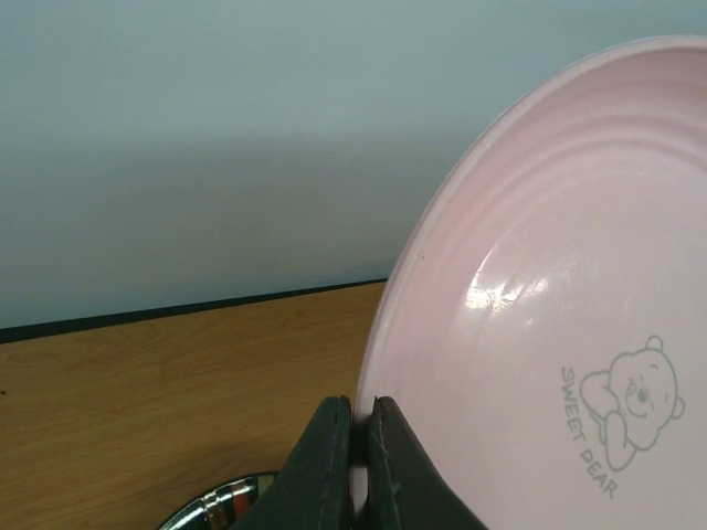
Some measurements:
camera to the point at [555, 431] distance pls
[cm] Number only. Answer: 13
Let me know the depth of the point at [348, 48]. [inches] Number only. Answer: 14
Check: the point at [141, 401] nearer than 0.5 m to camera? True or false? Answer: true
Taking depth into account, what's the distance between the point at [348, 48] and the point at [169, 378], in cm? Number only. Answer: 36
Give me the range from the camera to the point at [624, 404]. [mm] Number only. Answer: 139
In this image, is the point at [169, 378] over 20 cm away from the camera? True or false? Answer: true
